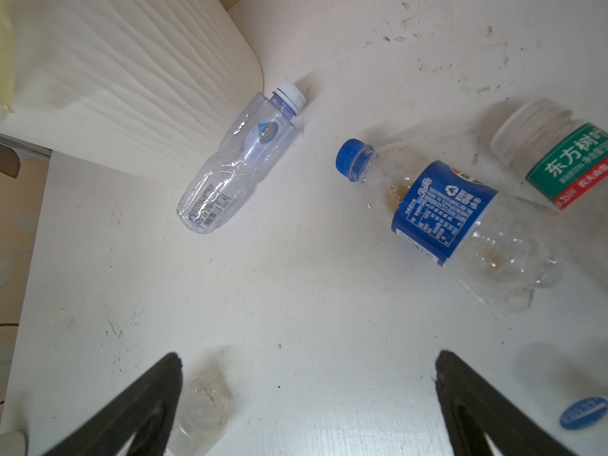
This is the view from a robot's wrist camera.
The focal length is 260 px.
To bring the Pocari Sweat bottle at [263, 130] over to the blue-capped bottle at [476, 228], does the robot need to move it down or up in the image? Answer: Down.
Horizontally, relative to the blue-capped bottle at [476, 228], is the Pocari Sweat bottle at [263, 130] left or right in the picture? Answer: Left.
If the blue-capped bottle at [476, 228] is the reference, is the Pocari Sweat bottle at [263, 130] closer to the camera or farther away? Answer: Farther.
